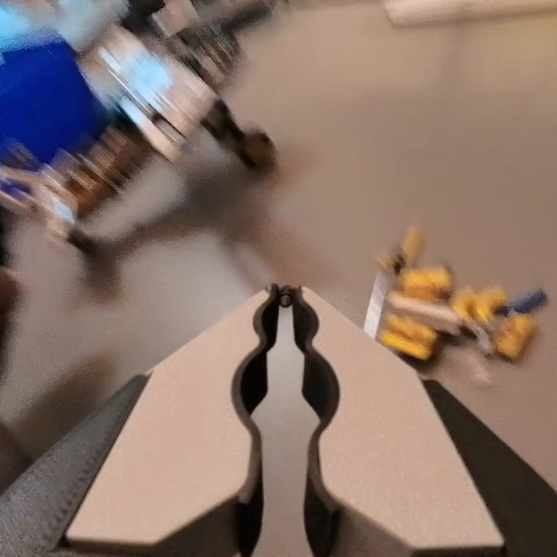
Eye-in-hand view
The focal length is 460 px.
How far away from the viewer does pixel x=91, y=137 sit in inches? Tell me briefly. 24.5 inches or so.
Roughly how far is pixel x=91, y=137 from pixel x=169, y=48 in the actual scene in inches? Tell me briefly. About 10.6 inches.
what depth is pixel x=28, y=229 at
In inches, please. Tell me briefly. The depth is 19.8 inches.
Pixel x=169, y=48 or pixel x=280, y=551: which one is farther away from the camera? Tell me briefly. The farther one is pixel x=169, y=48.
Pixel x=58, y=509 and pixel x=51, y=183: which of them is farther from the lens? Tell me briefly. Pixel x=51, y=183 lies farther out.
